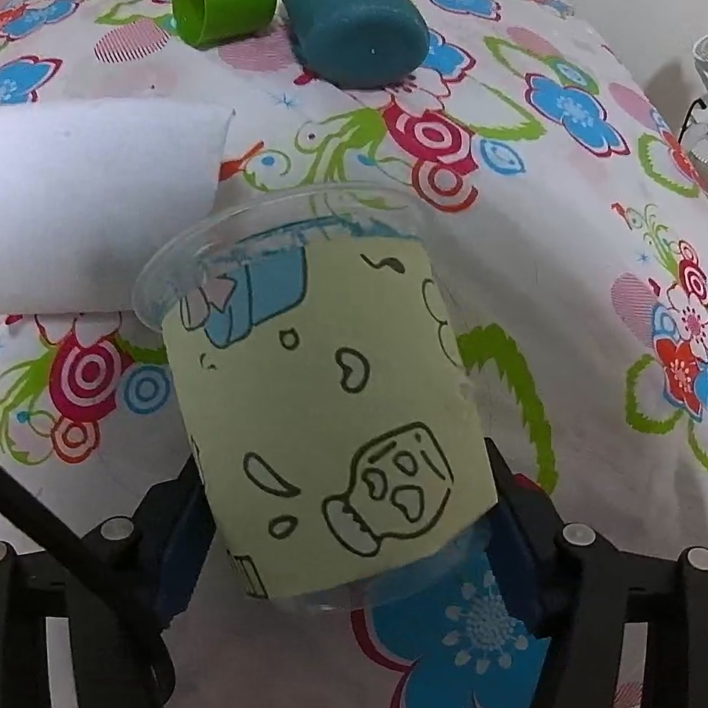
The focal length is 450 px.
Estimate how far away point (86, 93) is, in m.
0.19
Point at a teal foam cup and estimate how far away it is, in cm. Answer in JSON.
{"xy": [351, 16], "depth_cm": 17.6}
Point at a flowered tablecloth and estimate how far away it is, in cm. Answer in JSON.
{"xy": [596, 267], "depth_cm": 18.6}
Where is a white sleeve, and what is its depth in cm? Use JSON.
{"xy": [81, 200], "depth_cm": 9.6}
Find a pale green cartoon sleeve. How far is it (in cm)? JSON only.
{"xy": [331, 399], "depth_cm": 7.5}
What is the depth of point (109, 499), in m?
0.11
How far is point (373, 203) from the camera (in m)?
0.18
